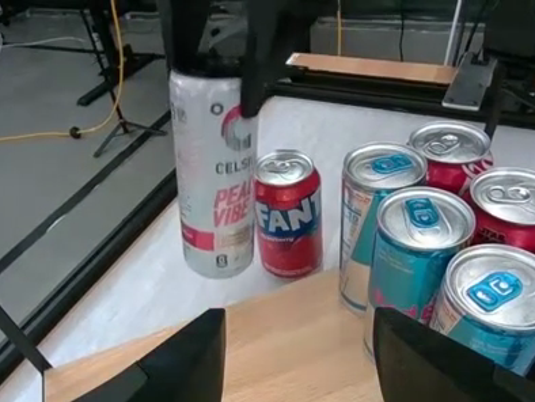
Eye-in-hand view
Query: Suppose someone exchanges the positions of the white can @ (215,135) and the short red Fanta can @ (519,201); where would the short red Fanta can @ (519,201) sit relative to the white can @ (215,135) in the photo, left or right?
Result: Left
Query: Which side of the short red Fanta can @ (519,201), left or right in the image, would need padding to protect it from a sideways knock against the white can @ (215,135)?
Result: Left
